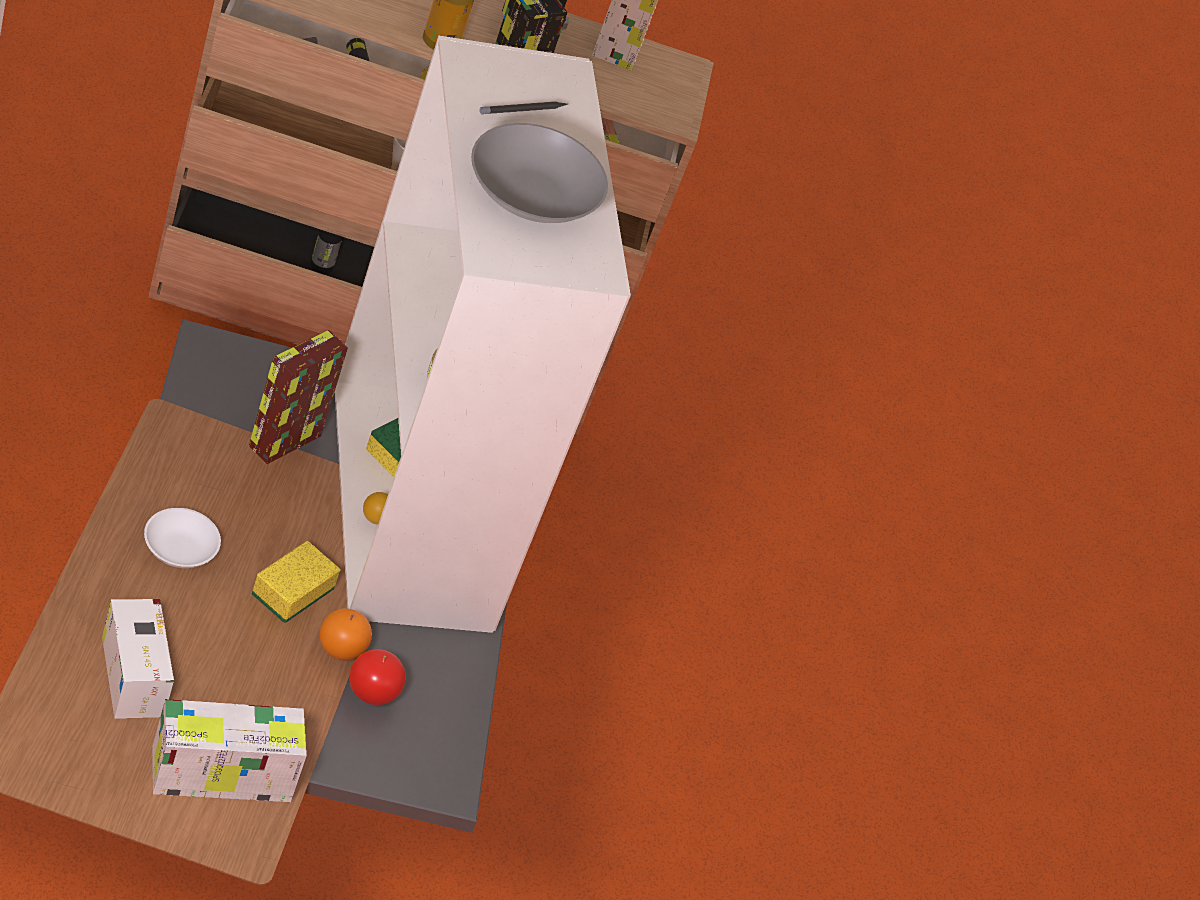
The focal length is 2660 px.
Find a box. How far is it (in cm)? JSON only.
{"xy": [137, 658], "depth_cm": 314.0}
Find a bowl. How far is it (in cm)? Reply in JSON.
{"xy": [539, 173], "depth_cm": 308.7}
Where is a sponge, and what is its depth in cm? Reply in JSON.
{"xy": [295, 581], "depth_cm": 333.2}
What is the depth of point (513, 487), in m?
3.213
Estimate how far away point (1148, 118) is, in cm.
607.1
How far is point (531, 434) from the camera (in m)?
3.146
